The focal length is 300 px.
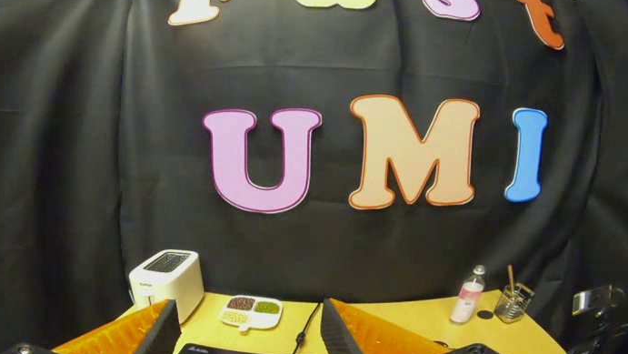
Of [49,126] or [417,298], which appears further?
[417,298]

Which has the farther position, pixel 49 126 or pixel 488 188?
pixel 488 188

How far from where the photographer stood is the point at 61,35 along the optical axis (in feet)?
1.57

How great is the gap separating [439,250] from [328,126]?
0.48 m

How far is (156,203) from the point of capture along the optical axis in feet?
2.37

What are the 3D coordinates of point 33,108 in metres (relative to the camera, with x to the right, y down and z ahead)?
(-0.660, -0.191, 0.430)

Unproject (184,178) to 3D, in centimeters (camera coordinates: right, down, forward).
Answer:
(-34.3, 0.7, 71.9)

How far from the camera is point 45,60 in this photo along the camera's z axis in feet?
1.46

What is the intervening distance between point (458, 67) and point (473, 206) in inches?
16.39

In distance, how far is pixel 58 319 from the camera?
450 millimetres

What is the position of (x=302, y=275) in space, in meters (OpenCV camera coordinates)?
(-0.023, 0.300, 0.743)

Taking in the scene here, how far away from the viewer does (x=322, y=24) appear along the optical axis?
0.69m

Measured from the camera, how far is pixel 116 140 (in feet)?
2.36

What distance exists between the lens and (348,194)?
718 millimetres

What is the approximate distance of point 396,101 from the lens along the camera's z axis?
0.67 metres

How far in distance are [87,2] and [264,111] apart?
0.74m

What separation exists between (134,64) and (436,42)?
0.89 metres

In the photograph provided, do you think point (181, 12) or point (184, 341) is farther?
point (181, 12)

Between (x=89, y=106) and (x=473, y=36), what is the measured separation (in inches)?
44.93

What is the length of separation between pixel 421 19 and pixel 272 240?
0.80 metres

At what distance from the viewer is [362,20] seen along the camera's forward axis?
68.3 cm
